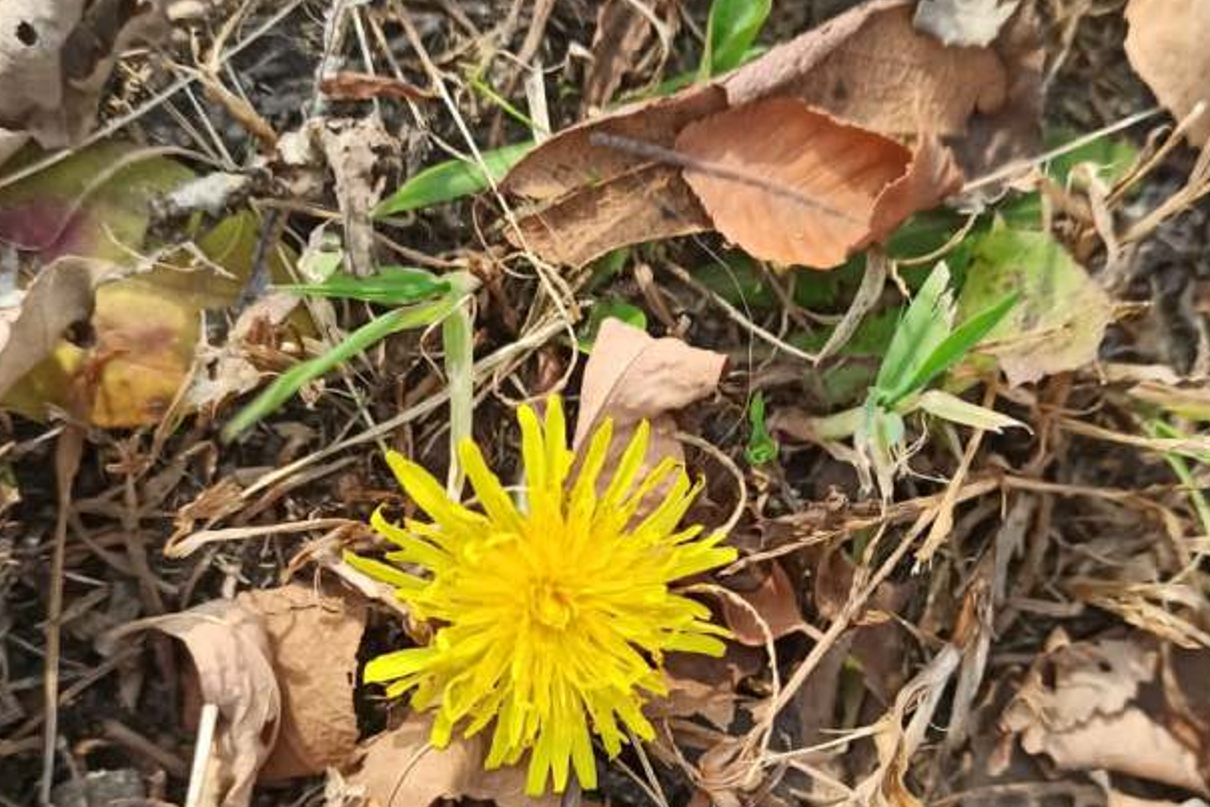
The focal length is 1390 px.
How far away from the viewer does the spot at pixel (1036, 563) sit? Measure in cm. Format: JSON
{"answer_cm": 17.3}
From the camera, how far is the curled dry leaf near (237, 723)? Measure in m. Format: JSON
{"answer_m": 0.155}
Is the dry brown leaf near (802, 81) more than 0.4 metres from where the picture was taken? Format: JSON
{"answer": false}
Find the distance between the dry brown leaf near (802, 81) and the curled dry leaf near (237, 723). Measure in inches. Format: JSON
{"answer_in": 3.8}
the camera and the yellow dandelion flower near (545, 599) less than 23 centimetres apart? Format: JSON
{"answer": true}
